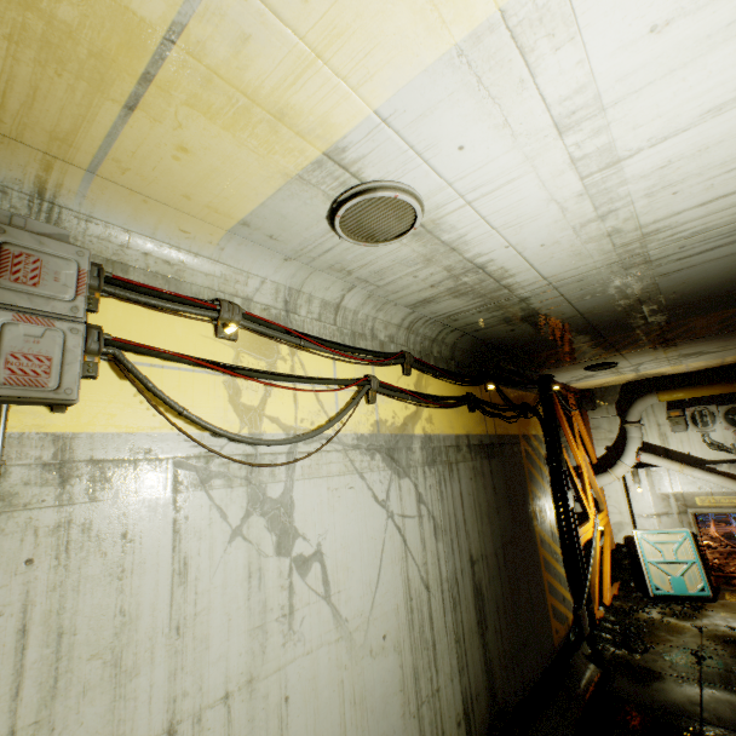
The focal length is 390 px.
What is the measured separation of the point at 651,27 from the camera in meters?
2.10

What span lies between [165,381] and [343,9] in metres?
2.77

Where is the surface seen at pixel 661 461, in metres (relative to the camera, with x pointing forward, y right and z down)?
(13.17, 10.02, 3.21)

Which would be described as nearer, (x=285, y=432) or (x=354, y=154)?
(x=354, y=154)

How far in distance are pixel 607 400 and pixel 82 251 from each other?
16.8 meters

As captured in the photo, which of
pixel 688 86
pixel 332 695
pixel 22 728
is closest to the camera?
pixel 22 728

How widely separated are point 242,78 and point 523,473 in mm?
8831

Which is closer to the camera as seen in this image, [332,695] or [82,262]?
[82,262]

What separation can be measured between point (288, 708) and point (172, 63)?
4.84 metres

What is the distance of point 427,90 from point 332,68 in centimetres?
59

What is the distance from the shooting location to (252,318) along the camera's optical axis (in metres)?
3.94

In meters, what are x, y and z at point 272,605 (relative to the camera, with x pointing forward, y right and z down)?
(3.51, -0.86, 2.16)

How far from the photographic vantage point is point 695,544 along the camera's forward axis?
510 inches

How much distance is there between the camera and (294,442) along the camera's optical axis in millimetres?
3935

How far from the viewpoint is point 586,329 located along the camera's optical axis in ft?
24.6

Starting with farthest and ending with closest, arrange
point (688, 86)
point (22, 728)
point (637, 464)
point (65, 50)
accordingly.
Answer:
point (637, 464) → point (688, 86) → point (22, 728) → point (65, 50)

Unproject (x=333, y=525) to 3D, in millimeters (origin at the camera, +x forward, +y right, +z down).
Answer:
(4247, -379, 1738)

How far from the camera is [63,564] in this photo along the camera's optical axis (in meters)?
2.49

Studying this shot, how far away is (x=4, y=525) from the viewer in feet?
7.63

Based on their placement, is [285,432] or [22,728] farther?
[285,432]

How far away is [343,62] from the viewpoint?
7.05 ft

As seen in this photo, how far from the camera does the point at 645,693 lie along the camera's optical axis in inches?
309

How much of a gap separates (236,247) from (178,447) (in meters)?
1.92
